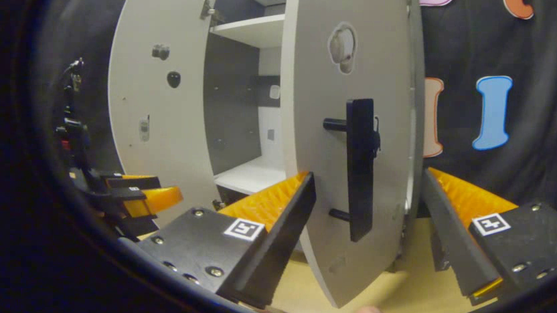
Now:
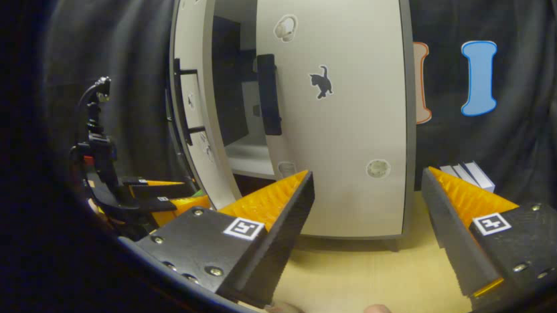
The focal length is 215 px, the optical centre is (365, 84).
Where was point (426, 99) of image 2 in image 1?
[438, 134]
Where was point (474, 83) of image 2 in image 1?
[487, 118]
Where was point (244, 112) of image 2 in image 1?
[258, 136]
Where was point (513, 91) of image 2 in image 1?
[526, 124]
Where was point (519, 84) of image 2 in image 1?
[532, 118]
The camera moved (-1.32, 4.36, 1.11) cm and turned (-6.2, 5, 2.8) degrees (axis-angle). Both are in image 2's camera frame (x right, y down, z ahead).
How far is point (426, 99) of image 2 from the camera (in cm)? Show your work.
In image 1: (438, 134)
Lens distortion: too large to triangulate
Estimated depth: about 71.7 cm
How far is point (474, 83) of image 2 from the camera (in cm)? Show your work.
In image 1: (487, 118)
Lens distortion: too large to triangulate
Estimated depth: about 68.4 cm
